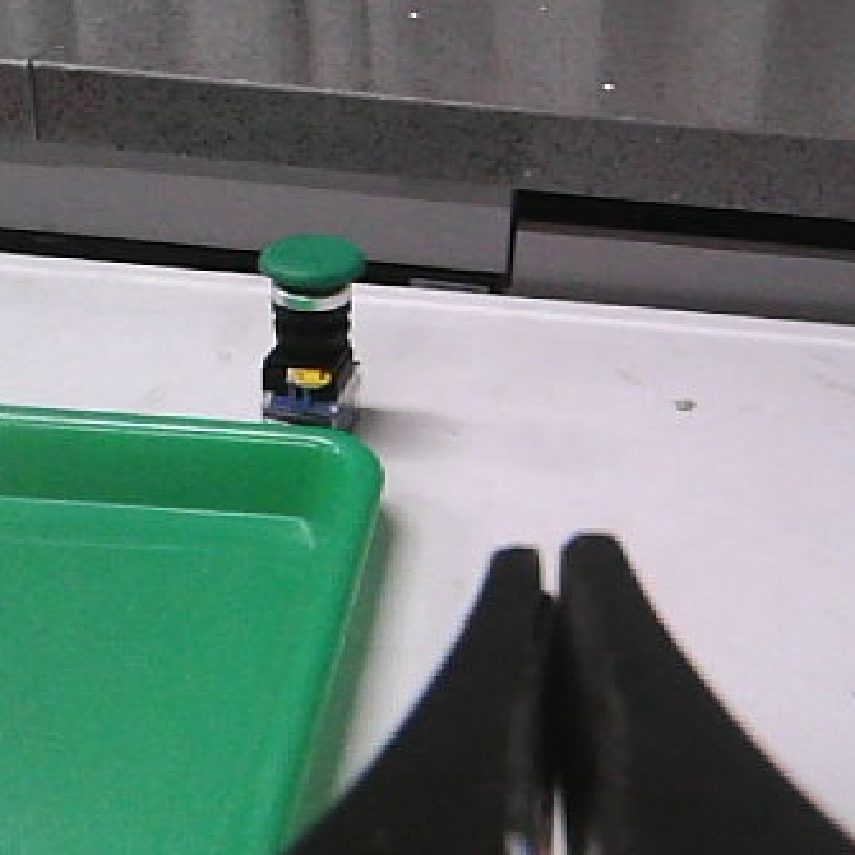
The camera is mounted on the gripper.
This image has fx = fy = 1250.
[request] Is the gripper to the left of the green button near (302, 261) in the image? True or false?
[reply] false
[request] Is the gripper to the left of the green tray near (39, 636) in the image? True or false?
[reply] false
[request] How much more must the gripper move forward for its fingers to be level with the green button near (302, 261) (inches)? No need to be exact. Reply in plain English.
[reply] Looking down the gripper's axis, the fingertips are behind the green button near (302, 261) by 14 inches.
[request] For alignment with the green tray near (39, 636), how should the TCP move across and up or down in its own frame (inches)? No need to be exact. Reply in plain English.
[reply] The in-plane displacement from the gripper axis to the green tray near (39, 636) amounts to 6 inches to the left and 6 inches down.
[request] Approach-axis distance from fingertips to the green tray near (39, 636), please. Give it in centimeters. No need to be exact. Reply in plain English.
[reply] Measured along the approach axis, the fingertips are short of the green tray near (39, 636) by 23 centimeters.
